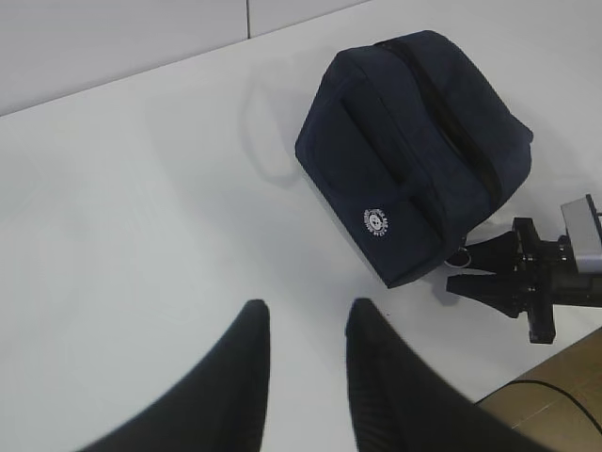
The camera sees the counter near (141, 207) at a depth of 22.6 inches.
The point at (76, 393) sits 19.0 inches from the camera.
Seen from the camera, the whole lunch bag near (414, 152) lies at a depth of 16.6 inches.
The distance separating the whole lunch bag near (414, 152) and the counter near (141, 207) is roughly 13.4 inches.
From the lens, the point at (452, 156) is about 16.9 inches away.
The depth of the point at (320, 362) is 20.2 inches.
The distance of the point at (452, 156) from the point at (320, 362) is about 10.3 inches.
